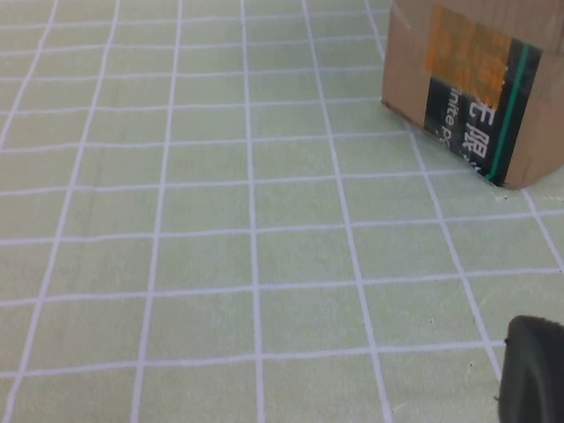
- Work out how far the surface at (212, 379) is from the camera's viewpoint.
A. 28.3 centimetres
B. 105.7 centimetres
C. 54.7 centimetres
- A. 28.3 centimetres
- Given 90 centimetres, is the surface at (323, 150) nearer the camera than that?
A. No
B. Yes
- B. Yes
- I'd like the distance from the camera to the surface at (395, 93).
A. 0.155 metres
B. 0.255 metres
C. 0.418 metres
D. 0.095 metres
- C. 0.418 metres
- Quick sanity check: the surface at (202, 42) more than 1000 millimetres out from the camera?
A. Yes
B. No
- B. No
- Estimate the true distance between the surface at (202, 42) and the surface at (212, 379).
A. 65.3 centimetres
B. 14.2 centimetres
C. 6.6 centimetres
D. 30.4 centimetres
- D. 30.4 centimetres
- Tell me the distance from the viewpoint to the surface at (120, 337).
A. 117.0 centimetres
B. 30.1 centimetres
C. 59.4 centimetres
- B. 30.1 centimetres
